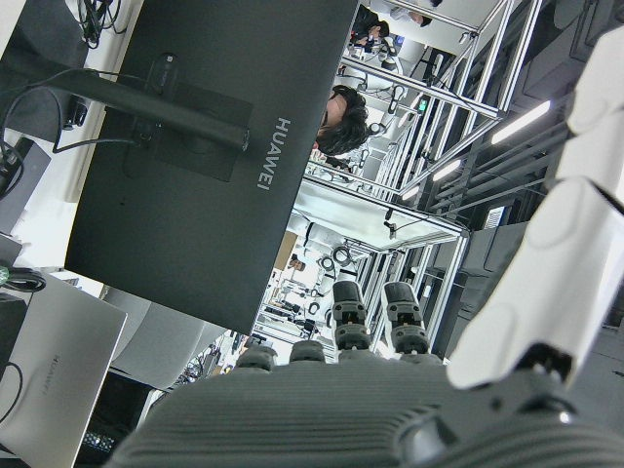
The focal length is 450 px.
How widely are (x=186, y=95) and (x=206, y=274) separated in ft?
0.874

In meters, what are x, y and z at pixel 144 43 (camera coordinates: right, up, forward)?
(-0.254, 0.292, 0.680)

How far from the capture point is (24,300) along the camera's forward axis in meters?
0.728

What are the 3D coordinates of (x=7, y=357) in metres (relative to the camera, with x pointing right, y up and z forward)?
(-0.493, -0.194, 0.724)

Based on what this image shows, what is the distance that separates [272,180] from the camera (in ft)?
2.150

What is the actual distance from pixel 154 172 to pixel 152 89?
12.4 centimetres

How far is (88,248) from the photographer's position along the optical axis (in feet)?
2.269

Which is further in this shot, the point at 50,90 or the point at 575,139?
the point at 50,90

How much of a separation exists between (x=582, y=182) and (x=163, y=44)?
70.5 cm

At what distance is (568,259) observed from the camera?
89 millimetres

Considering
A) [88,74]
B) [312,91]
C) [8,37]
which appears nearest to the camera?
[8,37]

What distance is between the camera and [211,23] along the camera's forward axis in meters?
0.670

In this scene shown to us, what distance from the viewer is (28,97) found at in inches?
24.60

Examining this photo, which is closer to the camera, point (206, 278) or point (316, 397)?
point (316, 397)

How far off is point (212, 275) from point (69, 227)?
0.410 metres

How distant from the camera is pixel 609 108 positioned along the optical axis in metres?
0.112

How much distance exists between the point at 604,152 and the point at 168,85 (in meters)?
0.672

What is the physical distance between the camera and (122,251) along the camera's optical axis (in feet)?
2.240

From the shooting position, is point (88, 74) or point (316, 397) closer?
point (316, 397)

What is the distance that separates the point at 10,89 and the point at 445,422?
0.657 metres

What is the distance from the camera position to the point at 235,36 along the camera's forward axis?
665 millimetres

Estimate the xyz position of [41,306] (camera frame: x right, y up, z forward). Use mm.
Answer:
(-461, -118, 764)

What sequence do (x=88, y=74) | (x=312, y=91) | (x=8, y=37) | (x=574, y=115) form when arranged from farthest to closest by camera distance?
(x=312, y=91) → (x=88, y=74) → (x=8, y=37) → (x=574, y=115)
